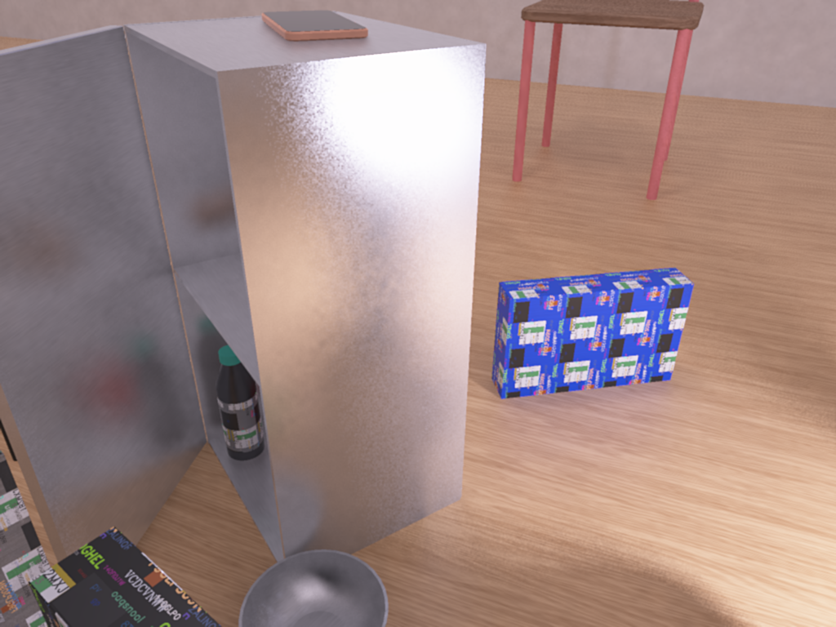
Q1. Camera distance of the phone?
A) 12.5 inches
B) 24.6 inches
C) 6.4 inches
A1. B)

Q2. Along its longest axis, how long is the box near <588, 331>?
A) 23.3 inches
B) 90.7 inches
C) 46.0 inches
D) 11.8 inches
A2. D)

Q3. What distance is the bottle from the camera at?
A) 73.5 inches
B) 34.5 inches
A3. B)

